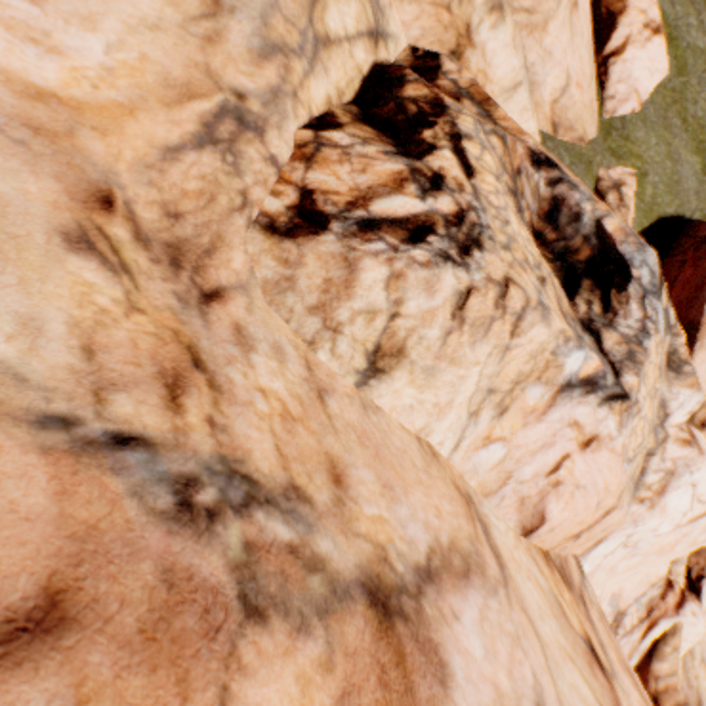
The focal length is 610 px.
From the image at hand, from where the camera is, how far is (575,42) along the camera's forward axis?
37.0 ft

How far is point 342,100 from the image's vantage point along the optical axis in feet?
20.4

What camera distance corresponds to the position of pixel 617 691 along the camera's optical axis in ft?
17.7

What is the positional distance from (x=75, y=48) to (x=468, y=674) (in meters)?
4.65

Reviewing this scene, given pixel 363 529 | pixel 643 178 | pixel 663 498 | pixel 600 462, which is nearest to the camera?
pixel 363 529

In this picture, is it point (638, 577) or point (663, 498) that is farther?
point (638, 577)

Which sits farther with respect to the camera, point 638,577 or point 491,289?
point 638,577

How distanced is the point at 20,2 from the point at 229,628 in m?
4.17

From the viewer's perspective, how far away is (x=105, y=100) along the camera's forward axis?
418cm

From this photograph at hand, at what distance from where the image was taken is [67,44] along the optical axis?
412cm

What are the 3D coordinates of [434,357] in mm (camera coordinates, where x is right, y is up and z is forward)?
(651, -14, 4868)

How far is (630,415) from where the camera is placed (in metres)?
5.99

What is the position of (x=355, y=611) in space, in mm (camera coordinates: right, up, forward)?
(19, -1214, 3057)

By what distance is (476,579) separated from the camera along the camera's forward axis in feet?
13.3

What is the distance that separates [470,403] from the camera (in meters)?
5.07

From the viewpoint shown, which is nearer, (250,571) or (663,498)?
(250,571)

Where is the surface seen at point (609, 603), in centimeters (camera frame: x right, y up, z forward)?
(416, -399, 1022)

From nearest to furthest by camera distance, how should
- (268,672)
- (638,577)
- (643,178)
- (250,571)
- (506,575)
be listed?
(268,672) < (250,571) < (506,575) < (638,577) < (643,178)

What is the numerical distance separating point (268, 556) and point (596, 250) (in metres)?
5.47

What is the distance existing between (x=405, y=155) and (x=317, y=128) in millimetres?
837

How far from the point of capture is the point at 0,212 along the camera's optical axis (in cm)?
316

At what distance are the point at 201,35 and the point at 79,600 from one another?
14.3ft

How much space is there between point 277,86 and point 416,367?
270 cm
